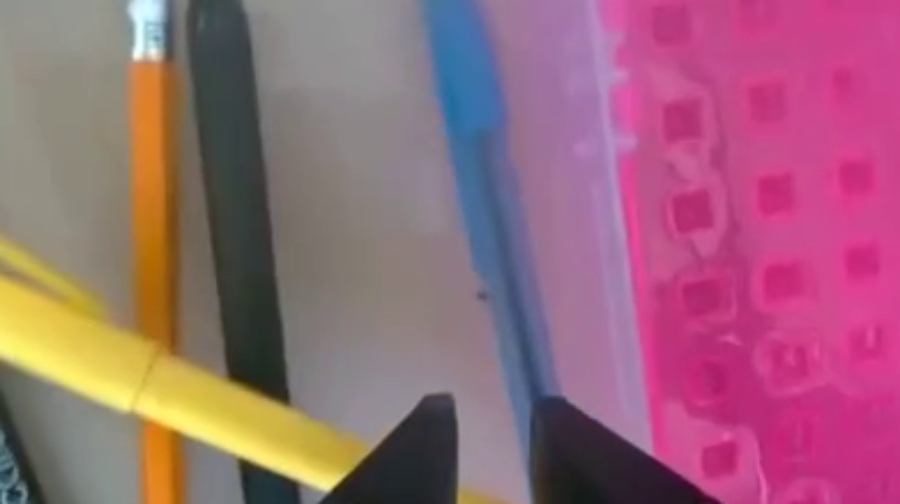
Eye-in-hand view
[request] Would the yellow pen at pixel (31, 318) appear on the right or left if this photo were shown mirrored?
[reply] right
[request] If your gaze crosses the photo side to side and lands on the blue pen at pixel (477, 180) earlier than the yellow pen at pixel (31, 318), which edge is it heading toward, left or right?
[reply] left
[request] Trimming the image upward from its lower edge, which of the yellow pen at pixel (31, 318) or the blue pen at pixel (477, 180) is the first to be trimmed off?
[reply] the yellow pen
